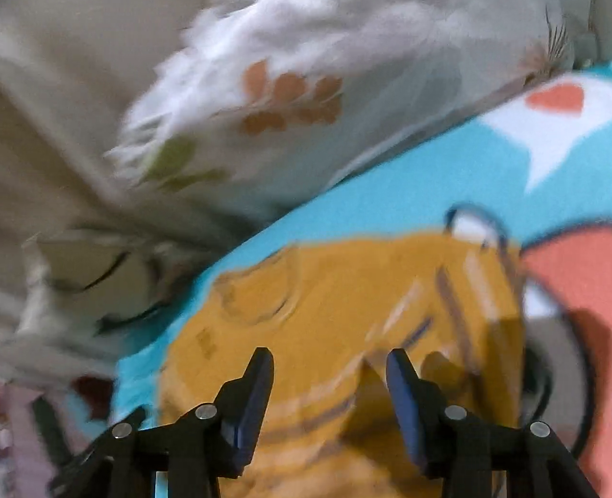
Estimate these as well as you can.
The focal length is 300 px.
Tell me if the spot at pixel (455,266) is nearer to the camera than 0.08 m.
no
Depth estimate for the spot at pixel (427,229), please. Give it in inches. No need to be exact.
8
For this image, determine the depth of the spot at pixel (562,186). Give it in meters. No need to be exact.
0.14
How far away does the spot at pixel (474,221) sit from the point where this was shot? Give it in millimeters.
180
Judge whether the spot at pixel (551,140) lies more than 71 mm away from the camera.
yes
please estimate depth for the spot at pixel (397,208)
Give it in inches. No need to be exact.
9
